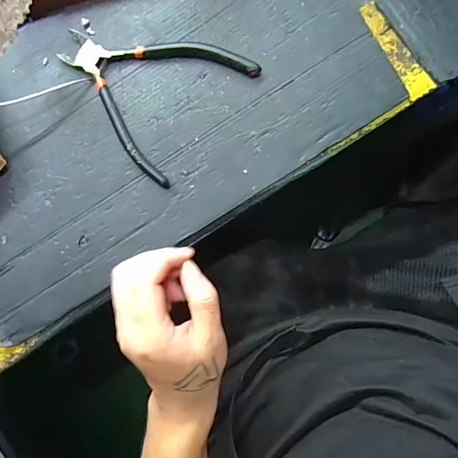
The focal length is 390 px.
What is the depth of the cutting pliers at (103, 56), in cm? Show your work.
Edges: (57, 55), (261, 70)
Actual size across the line of sight ≈ 17.4 cm
Size in pixels = √((261 − 57)² + (70 − 55)²) = 205 px
Depth = focal length × actual size / size in pixels = 390 × 17.4 / 205 = 33.1 cm
